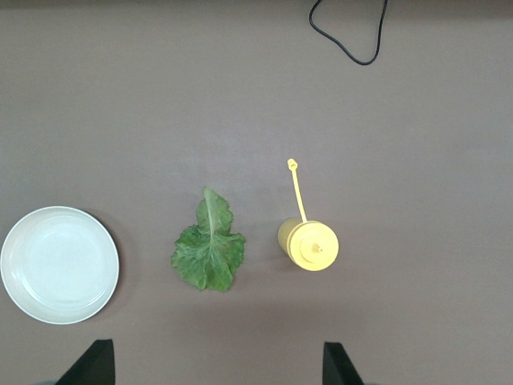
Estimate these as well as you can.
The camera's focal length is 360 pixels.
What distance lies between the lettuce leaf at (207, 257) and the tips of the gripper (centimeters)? 43.3
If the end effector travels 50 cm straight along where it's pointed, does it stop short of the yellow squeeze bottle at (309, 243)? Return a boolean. false
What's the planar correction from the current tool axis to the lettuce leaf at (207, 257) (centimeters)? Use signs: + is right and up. -4.8, -4.9
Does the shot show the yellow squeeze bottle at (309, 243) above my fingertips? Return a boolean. true
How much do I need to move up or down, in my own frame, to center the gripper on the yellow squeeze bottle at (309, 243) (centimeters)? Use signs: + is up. 0.2
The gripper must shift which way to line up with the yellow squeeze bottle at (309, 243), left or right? right
